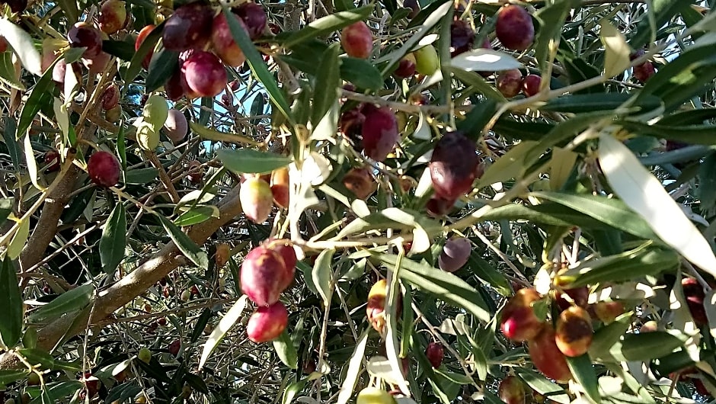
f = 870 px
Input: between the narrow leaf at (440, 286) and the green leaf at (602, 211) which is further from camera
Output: the narrow leaf
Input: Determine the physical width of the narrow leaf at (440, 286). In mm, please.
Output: around 11 millimeters
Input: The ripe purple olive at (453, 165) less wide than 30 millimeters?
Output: yes
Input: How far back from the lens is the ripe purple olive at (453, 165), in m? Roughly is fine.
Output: around 0.31 meters
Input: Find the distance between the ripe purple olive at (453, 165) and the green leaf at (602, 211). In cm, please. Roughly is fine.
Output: around 5 centimeters
